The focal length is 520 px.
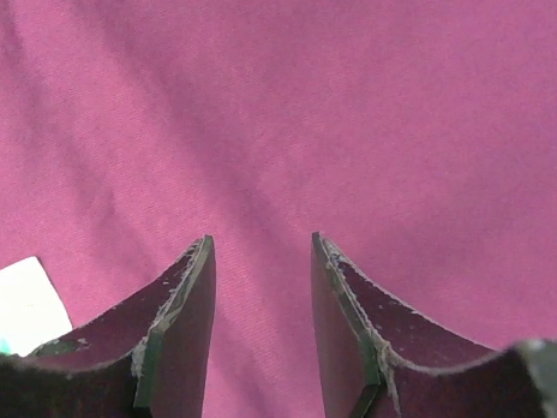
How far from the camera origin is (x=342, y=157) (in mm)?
259

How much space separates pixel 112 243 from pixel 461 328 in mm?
183

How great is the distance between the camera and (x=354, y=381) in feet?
0.257

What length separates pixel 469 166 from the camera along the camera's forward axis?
271 millimetres

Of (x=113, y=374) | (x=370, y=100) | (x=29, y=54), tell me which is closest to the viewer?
(x=113, y=374)

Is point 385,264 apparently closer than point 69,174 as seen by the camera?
No

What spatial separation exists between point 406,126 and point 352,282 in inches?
6.86

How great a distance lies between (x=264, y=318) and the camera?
10.09 inches

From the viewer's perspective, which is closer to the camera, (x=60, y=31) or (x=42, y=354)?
(x=42, y=354)

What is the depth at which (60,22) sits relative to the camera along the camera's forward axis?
230mm

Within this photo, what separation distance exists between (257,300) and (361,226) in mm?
64

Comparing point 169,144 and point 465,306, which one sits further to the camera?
point 465,306

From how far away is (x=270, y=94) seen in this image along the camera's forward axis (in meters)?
0.250

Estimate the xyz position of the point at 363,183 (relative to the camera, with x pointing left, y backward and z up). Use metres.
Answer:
(-0.042, -0.261, 0.013)

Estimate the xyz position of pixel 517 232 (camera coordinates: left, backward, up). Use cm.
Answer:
(-12.7, -27.9, -1.2)

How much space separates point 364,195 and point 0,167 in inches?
6.76

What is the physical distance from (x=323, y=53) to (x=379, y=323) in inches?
7.60

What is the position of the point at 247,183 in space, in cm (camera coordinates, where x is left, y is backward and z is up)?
(1.5, -25.1, 1.3)

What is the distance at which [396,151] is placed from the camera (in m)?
0.264

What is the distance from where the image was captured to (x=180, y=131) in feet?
0.798

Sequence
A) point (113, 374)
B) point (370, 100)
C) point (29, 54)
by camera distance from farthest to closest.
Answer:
point (370, 100) > point (29, 54) > point (113, 374)

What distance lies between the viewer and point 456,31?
26.6cm

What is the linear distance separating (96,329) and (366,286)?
0.052 meters
